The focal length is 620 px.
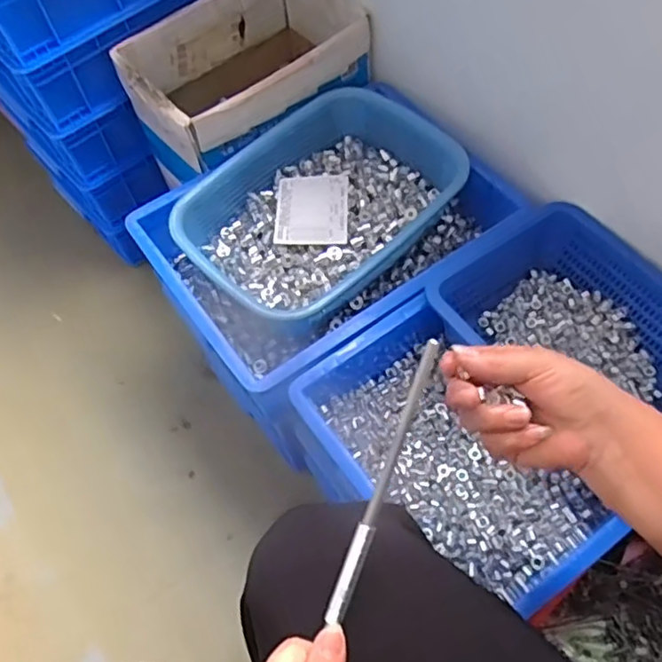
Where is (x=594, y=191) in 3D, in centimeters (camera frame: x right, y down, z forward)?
(32.2, -17.1, 75.8)

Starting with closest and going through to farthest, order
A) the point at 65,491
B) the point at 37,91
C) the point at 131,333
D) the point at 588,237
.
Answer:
the point at 588,237
the point at 37,91
the point at 65,491
the point at 131,333

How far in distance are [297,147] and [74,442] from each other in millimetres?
563

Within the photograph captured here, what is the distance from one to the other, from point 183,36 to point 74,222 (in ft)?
1.51

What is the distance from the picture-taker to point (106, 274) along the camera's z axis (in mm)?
1124

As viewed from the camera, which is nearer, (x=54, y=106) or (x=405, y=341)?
(x=405, y=341)

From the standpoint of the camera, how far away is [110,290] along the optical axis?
1106 mm

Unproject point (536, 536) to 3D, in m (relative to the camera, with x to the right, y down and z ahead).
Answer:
(0.203, 0.203, 0.611)

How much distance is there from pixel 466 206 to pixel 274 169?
266 millimetres

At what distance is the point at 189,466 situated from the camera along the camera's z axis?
938 mm

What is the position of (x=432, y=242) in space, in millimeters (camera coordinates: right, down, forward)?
(133, -116, 814)

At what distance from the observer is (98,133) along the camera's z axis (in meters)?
0.90

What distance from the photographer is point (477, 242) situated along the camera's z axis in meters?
0.72

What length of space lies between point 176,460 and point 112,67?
56.7 centimetres

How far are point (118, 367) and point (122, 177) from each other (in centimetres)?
31.1

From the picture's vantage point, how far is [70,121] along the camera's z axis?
2.827 ft

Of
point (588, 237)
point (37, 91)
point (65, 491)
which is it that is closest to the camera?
point (588, 237)

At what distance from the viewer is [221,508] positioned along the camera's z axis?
90.6cm

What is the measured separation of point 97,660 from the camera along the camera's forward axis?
816mm

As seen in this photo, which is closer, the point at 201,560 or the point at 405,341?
the point at 405,341

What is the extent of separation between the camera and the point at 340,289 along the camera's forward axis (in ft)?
2.38

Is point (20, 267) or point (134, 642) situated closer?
point (134, 642)

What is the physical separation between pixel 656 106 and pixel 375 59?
40.1 cm
